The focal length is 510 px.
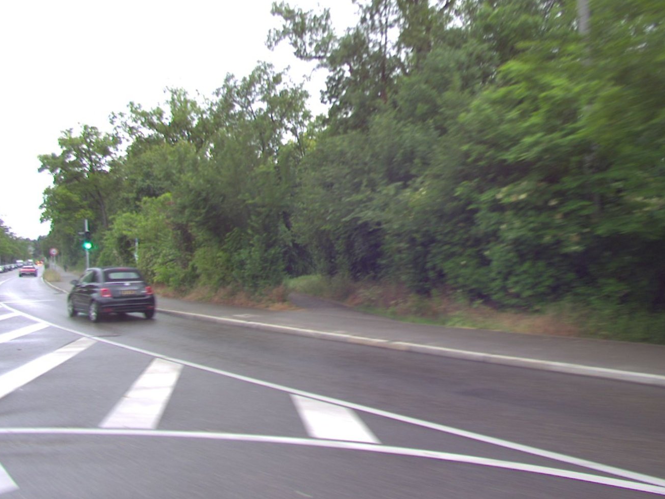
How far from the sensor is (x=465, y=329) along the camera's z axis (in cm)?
1087

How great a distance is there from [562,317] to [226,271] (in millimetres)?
12723

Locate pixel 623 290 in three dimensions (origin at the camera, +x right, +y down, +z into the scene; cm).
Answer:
(670, 92, 1123)

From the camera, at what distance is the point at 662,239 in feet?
36.9

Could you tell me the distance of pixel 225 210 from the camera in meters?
19.4

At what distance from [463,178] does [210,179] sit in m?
10.2

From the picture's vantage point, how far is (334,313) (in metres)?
15.5

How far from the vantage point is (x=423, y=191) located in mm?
15296

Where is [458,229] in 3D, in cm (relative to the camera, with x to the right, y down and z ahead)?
(342, -51, 1344)

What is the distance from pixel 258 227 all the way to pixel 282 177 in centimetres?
183

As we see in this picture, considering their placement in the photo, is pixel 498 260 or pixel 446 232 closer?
pixel 498 260

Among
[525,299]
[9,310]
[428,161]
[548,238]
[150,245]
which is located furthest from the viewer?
[150,245]

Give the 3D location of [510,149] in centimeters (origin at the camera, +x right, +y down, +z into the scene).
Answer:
(478, -261, 1331)

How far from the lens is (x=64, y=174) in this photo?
225ft

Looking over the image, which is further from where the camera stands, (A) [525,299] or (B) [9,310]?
(B) [9,310]

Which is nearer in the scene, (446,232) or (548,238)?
(548,238)

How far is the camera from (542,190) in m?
11.2

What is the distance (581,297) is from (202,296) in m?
14.4

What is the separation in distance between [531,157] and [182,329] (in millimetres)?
9590

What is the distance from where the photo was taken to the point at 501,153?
39.3 feet

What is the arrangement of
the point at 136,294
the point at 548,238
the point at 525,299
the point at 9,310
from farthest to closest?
the point at 9,310 > the point at 136,294 > the point at 525,299 > the point at 548,238

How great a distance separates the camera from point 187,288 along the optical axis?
22259 mm

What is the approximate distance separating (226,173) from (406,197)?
6755mm
